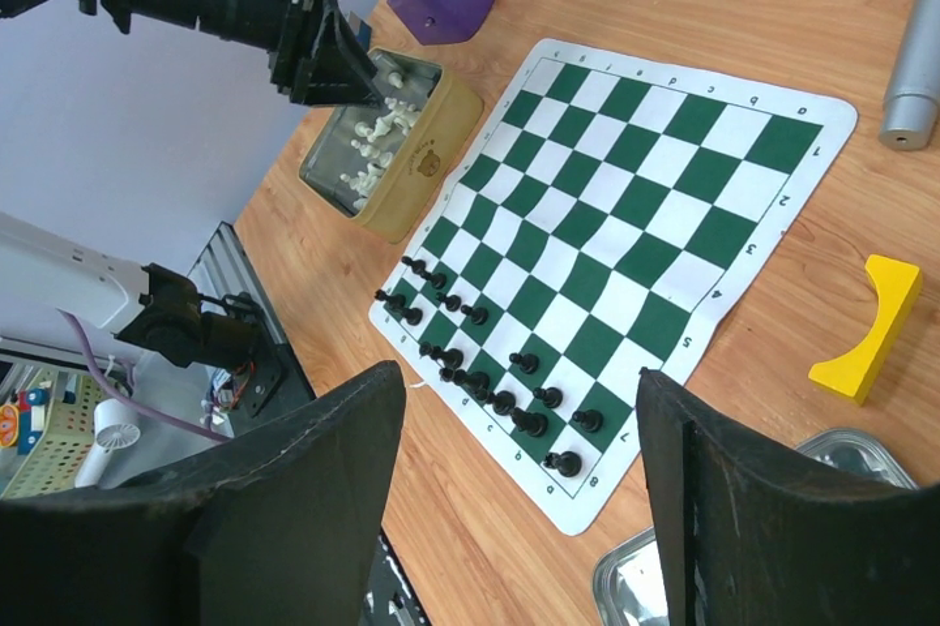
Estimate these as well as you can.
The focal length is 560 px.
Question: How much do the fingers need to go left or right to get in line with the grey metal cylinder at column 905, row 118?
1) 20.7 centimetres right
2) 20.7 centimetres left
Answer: 1)

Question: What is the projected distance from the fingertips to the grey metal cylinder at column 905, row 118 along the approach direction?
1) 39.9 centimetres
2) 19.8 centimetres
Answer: 2)

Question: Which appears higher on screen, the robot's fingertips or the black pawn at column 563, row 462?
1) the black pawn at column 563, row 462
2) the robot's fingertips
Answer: 2)

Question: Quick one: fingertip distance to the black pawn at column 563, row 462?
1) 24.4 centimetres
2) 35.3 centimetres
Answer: 1)

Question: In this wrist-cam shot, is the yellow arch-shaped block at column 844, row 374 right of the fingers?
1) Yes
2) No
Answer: 1)

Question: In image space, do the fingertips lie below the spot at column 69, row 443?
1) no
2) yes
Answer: 1)

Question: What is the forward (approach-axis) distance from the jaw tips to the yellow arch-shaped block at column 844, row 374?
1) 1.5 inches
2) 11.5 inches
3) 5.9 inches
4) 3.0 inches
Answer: 4)

